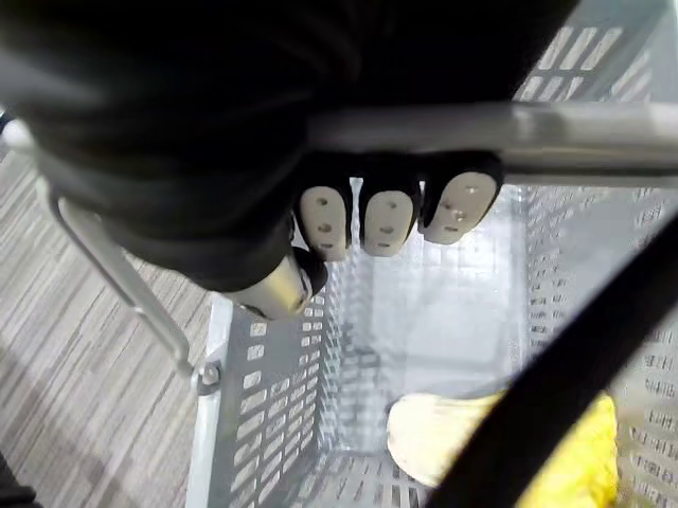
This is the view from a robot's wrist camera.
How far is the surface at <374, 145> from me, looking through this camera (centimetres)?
~7.5 centimetres.
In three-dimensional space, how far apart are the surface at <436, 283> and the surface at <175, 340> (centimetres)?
~26.0 centimetres.
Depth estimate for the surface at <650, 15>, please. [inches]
~6.5 inches.
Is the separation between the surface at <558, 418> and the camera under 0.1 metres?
No.
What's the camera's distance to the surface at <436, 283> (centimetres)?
~33.3 centimetres.
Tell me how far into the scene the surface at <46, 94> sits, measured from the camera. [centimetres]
~4.1 centimetres.
